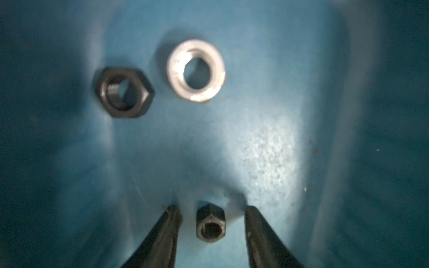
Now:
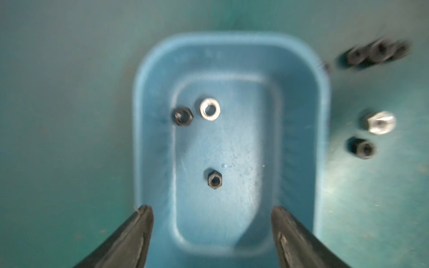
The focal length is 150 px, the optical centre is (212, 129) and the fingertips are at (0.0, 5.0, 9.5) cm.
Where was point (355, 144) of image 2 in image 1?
out of view
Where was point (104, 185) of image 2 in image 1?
out of view
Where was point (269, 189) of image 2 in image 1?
[310, 225]
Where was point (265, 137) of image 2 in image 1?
[316, 136]
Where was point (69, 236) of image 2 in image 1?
out of view
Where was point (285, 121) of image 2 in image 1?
[378, 100]
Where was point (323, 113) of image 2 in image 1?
out of view
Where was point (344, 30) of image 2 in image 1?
out of view
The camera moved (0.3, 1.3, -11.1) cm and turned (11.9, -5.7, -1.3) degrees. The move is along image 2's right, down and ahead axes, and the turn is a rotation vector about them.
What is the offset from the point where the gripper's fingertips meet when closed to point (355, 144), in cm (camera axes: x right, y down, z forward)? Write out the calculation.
In image 1: out of view, so can't triangulate
Estimated depth ≈ 18.7 cm
Right of the camera ≈ 18.0 cm
Down from the camera ≈ 1.7 cm
From the fingertips = (right, down, depth) - fingertips = (18.0, 1.7, 18.7) - (0.0, 5.0, 9.5) = (18.0, -3.3, 9.2) cm
Is that point where the fingertips would close? no
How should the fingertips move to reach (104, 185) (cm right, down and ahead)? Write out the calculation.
In image 1: out of view, so can't triangulate
Estimated depth ≈ 20.5 cm
Right of the camera ≈ -14.7 cm
Down from the camera ≈ 7.1 cm
From the fingertips = (right, down, depth) - fingertips = (-14.7, 7.1, 20.5) - (0.0, 5.0, 9.5) = (-14.7, 2.1, 11.0) cm
Is that point where the fingertips would close? no
